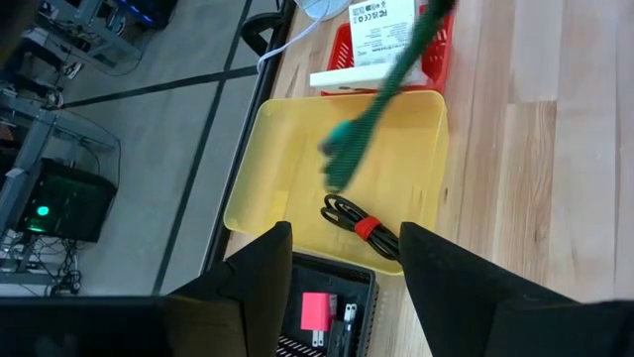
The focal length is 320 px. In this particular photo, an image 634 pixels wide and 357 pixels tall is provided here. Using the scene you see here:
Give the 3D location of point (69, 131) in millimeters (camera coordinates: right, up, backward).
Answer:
(-2044, 415, -2597)

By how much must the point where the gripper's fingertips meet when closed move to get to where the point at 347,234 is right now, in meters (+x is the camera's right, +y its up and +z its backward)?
(0.024, -0.045, -0.285)

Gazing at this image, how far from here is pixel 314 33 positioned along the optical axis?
1.795 ft

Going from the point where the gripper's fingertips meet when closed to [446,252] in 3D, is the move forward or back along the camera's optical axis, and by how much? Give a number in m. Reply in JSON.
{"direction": "back", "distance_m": 0.030}

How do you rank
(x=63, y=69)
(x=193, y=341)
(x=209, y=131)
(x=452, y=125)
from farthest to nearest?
(x=63, y=69) → (x=209, y=131) → (x=452, y=125) → (x=193, y=341)

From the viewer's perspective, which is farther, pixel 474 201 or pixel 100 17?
pixel 100 17

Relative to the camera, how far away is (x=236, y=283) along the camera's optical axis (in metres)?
0.065

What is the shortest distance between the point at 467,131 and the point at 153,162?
8.014 feet

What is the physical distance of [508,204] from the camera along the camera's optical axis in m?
0.312

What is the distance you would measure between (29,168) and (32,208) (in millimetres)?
318

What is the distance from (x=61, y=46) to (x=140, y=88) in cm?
107.8

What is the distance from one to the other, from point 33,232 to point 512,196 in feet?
9.618

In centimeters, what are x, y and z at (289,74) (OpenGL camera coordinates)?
(-5.1, 18.3, -54.6)

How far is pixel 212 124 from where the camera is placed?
2.106 meters

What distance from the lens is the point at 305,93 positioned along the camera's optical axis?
51.1cm

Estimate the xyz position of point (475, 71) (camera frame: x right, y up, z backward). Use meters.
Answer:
(0.183, 0.129, -0.374)

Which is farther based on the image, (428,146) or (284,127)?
(284,127)

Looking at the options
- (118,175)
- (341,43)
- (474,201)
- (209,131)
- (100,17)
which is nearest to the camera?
(474,201)

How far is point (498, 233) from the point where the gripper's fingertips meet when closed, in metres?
0.260

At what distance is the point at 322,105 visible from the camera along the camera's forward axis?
1.364 ft

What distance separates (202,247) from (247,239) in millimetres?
1458

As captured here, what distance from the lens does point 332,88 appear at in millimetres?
369

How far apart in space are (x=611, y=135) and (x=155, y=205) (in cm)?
234.9

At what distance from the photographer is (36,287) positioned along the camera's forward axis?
2527mm

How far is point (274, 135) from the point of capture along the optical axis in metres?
0.494

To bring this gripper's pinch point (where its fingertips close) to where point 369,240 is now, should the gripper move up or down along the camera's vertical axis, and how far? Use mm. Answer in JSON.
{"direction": "down", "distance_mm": 44}
